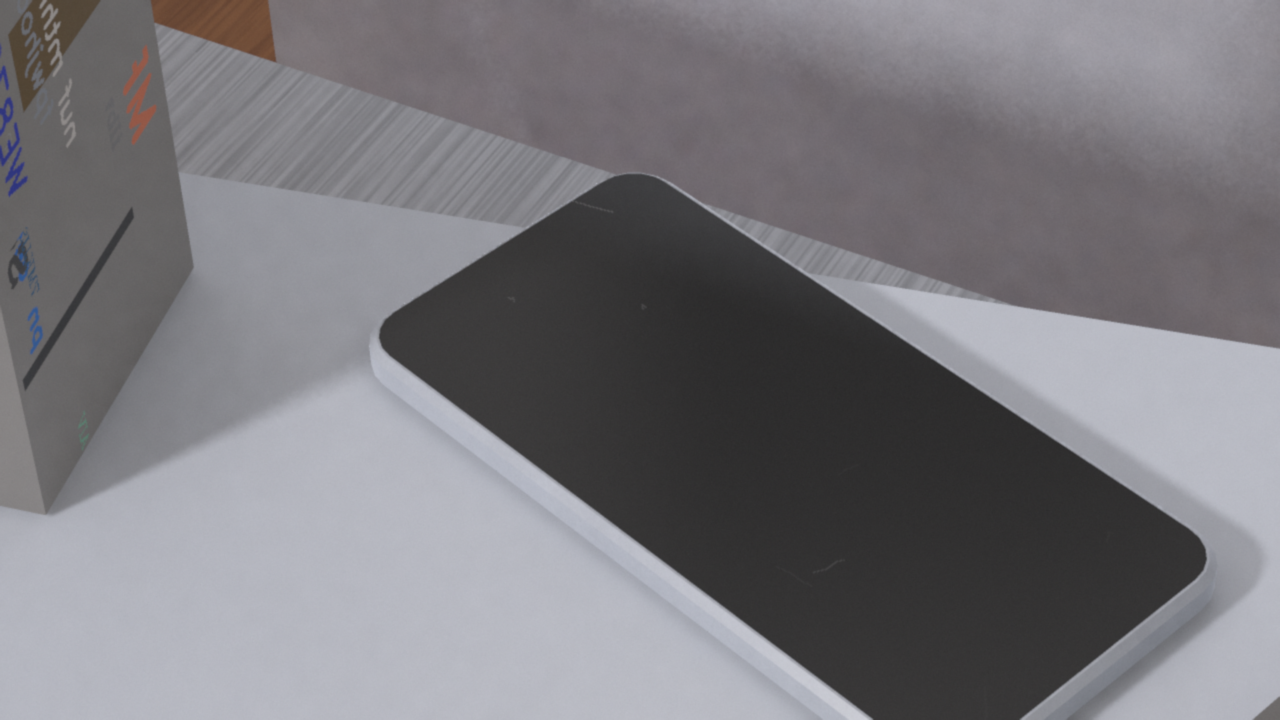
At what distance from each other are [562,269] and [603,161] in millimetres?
515

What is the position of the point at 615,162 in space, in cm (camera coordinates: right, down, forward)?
(-0.9, -6.9, 116.3)

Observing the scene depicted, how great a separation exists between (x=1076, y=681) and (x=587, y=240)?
14.5cm

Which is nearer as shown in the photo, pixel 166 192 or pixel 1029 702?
pixel 1029 702

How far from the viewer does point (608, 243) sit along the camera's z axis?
2.162ft

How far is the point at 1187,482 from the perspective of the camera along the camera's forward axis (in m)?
0.617

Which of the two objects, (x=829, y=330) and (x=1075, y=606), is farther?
(x=829, y=330)

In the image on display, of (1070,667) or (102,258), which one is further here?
(102,258)

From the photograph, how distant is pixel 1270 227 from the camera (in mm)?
1035

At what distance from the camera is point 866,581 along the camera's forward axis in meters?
0.590

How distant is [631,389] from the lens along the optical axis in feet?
2.061

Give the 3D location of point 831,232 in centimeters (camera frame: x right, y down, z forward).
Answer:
(6.5, -4.3, 113.2)

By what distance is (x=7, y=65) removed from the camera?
1.864ft

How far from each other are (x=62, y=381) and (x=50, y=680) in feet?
0.192

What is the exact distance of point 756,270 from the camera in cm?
65.2

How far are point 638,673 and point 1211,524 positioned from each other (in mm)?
110

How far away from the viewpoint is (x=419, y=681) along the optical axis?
1.927 feet

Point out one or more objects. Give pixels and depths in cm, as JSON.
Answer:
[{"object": "phone", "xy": [791, 466], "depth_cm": 61.2}]
